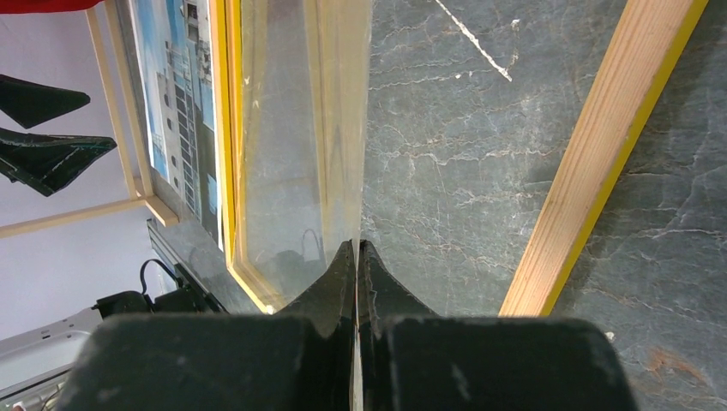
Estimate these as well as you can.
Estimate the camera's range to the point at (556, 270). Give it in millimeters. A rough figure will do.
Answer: It's about 154 millimetres away.
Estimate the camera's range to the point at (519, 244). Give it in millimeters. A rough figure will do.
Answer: It's about 181 millimetres away.
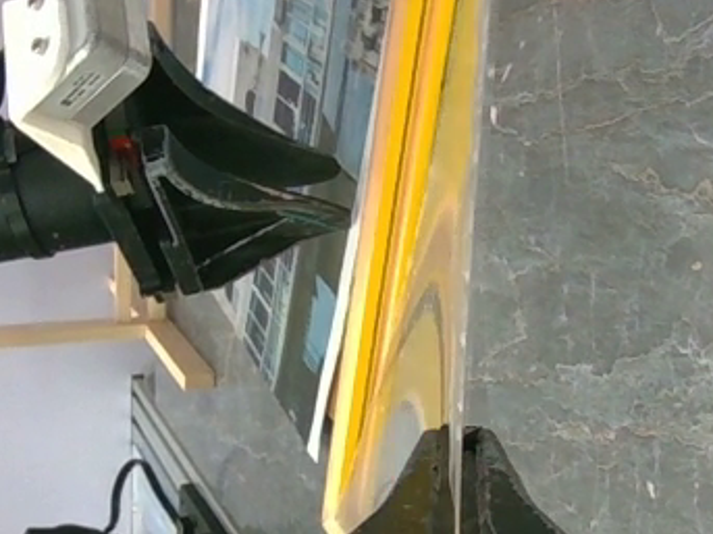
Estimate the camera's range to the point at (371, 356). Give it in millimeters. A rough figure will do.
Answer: It's about 431 millimetres away.
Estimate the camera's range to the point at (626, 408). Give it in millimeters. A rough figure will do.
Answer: It's about 286 millimetres away.
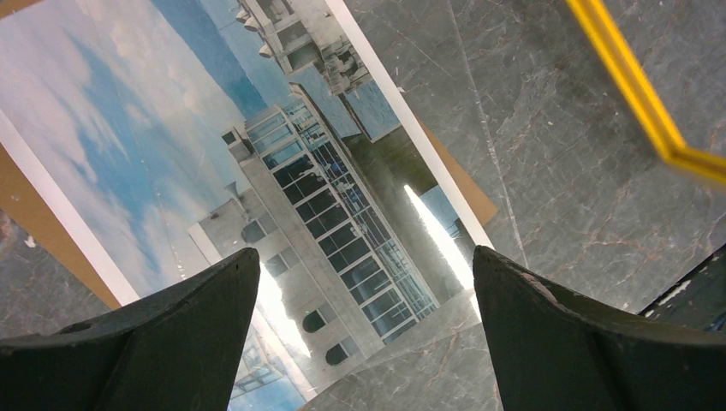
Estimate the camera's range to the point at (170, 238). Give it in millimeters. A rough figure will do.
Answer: It's about 308 millimetres away.
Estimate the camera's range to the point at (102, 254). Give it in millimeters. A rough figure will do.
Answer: It's about 299 millimetres away.
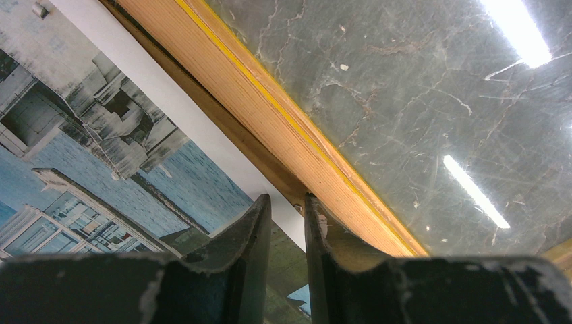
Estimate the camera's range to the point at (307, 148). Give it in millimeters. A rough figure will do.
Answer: It's about 138 millimetres away.
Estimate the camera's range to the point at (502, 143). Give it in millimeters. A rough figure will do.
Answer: It's about 151 millimetres away.
